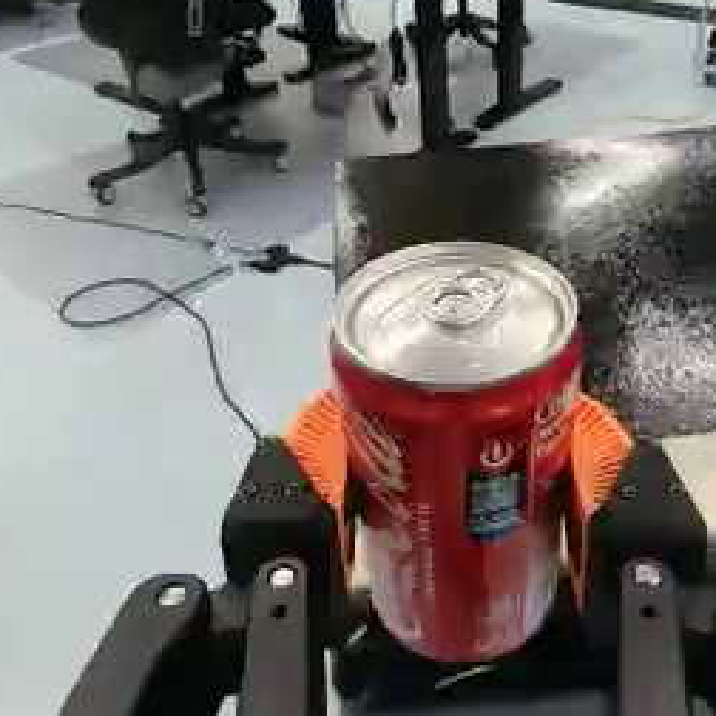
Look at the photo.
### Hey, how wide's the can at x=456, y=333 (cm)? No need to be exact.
5

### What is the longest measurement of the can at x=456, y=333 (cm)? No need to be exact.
11

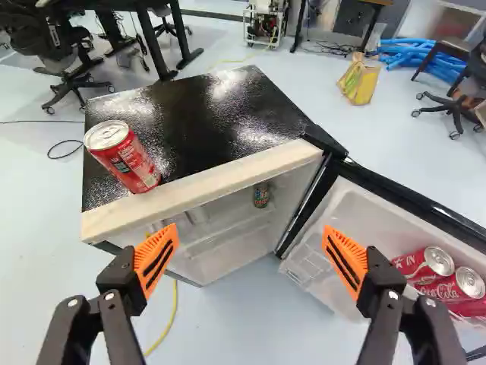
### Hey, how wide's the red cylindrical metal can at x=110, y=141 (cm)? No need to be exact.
6

